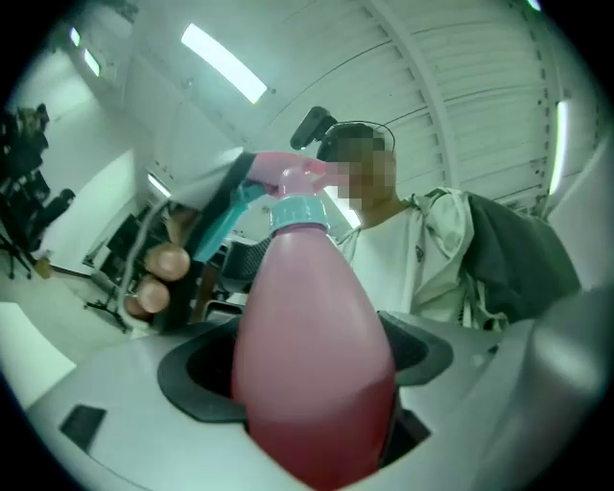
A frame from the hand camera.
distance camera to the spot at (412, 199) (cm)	29
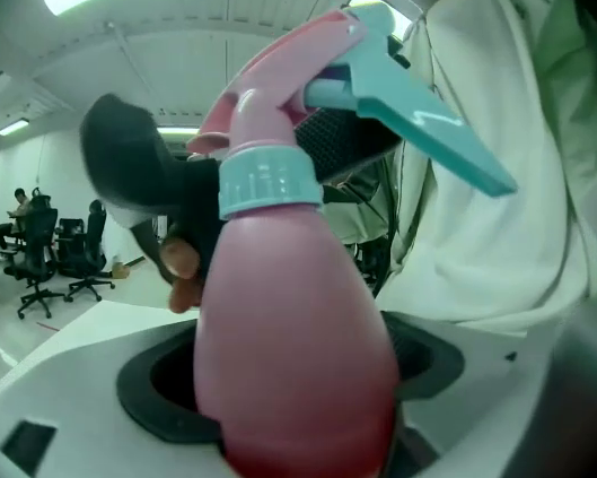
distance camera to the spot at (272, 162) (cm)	6
